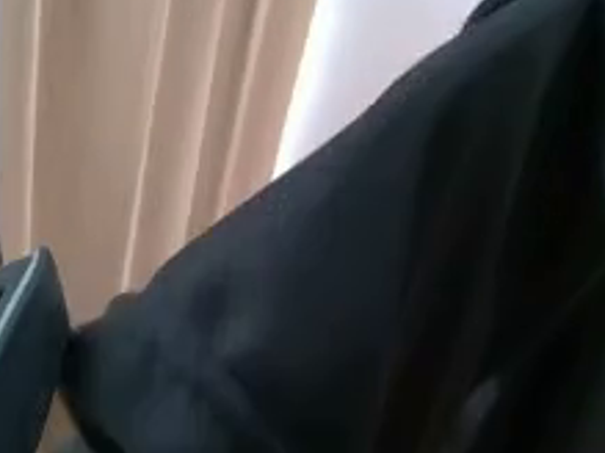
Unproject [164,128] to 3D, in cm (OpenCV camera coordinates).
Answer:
(-17.4, -12.2, 116.3)

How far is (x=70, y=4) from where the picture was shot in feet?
2.974

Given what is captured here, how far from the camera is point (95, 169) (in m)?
1.064

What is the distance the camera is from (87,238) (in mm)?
1118

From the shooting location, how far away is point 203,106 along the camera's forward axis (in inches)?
49.55

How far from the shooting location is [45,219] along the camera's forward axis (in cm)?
103.9

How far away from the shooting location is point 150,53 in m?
1.041

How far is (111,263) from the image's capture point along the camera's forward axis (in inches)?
46.62

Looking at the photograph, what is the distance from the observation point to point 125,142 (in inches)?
42.85

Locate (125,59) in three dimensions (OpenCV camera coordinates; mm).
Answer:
(-191, -180, 1008)

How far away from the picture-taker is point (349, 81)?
5.400ft

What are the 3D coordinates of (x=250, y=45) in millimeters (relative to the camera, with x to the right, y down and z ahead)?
(-77, -271, 1393)
